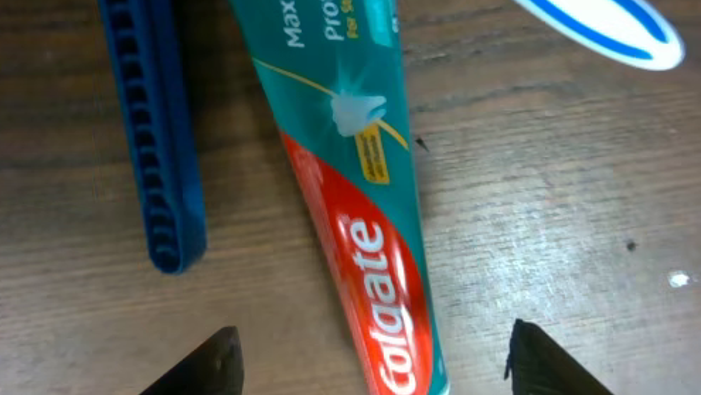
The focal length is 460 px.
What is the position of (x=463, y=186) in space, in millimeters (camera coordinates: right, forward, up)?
(28, 113, 3)

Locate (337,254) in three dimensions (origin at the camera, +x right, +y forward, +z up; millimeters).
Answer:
(-3, 96, -12)

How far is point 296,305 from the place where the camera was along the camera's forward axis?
0.400 ft

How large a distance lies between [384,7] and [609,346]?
0.122 meters

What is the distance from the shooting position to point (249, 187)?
108 mm

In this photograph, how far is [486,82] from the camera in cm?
10.4

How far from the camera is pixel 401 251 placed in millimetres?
94

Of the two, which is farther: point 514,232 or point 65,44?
point 514,232

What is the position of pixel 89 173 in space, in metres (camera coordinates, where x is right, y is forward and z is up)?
(-0.058, 0.104, 0.005)

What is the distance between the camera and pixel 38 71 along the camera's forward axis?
9.4 centimetres

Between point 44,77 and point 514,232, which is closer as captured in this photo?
point 44,77

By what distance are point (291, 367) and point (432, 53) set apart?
0.300ft

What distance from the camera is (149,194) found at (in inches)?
3.75

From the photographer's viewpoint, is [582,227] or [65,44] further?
[582,227]

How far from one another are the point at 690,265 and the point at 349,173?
4.32 inches

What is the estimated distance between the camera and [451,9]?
0.097m

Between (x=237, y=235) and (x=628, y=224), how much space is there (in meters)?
0.103

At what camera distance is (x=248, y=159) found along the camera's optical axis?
0.106 metres

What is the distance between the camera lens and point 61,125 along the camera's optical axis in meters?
0.099

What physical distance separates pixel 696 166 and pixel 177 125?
0.128 meters

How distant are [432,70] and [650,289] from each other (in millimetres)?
93
